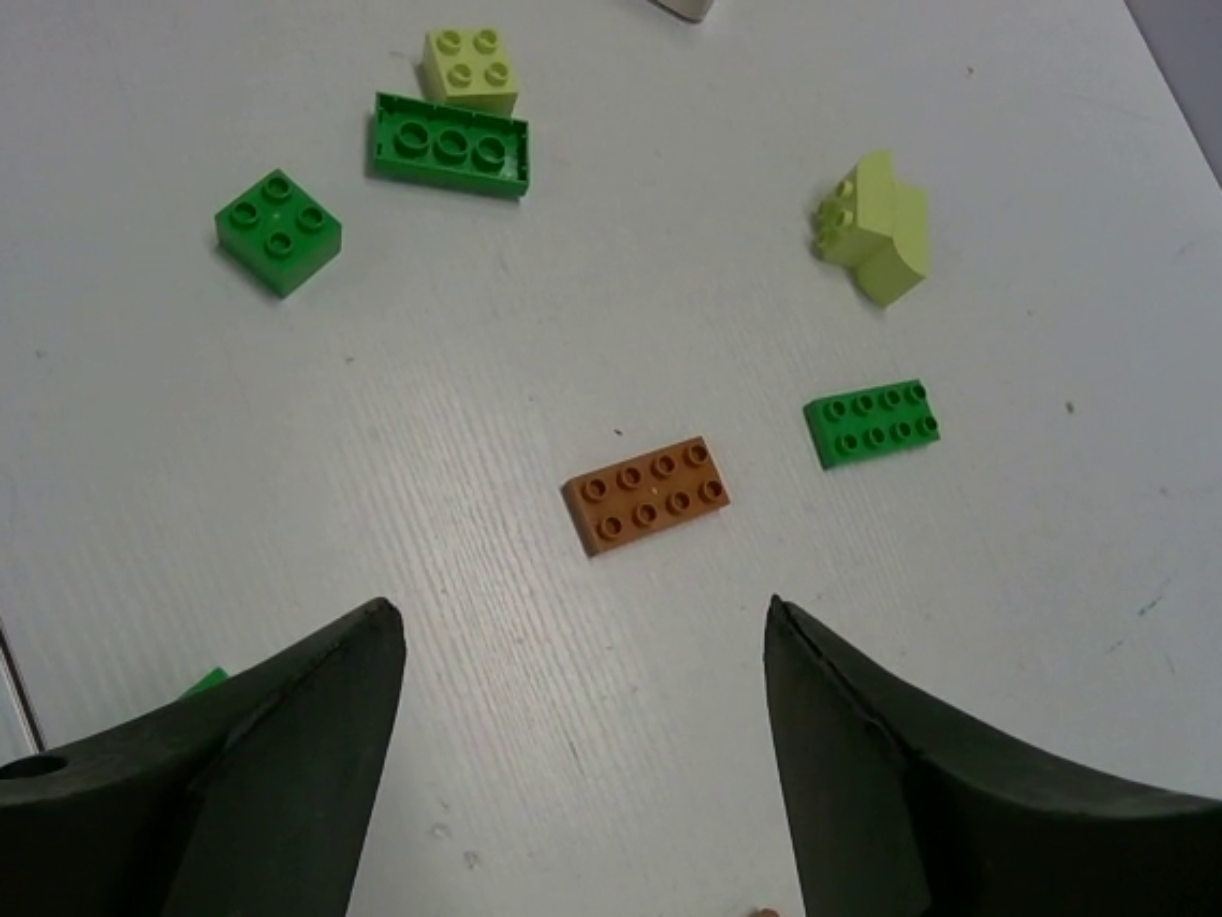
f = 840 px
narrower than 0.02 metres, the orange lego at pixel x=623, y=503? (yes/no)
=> no
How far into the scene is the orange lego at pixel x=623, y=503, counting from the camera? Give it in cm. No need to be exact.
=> The depth is 34 centimetres.
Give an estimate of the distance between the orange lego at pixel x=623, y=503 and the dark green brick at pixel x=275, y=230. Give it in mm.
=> Straight line: 164 millimetres.
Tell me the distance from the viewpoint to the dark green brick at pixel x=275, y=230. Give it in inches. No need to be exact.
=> 12 inches, roughly.
